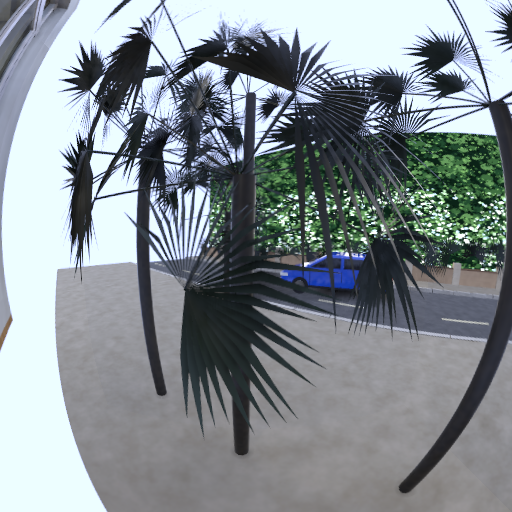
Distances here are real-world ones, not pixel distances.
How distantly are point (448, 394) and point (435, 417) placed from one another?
22.09 inches

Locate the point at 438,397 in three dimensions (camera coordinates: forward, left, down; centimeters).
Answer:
(172.6, -238.2, 184.7)

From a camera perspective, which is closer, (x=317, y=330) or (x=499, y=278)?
(x=317, y=330)

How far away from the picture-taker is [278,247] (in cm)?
1476.2

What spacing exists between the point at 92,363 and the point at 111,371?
17.61 inches

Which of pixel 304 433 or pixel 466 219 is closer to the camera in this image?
pixel 304 433

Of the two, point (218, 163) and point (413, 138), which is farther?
point (413, 138)

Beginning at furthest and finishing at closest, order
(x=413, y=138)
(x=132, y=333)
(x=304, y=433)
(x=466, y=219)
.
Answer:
1. (x=413, y=138)
2. (x=466, y=219)
3. (x=132, y=333)
4. (x=304, y=433)

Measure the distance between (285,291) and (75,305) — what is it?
7098 millimetres

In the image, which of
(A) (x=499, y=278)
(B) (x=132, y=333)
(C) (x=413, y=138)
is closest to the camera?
(B) (x=132, y=333)

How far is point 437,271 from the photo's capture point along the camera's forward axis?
7.94 meters

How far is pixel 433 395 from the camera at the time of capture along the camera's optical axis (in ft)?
5.90

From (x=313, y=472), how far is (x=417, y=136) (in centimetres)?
1362.3

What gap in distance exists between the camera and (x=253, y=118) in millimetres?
2379

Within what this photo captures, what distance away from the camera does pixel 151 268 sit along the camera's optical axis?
11.45 m

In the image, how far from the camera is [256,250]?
14654 millimetres

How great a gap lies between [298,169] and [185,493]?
7.306 ft

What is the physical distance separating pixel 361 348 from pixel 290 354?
1323 millimetres

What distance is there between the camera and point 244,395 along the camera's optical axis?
134.7cm

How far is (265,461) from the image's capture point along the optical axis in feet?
4.48

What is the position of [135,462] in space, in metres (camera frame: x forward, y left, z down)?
(1.130, 1.086, 1.862)

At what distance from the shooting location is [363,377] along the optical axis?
8.420 feet

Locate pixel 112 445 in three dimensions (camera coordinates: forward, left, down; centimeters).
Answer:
(123.3, 139.8, 184.7)
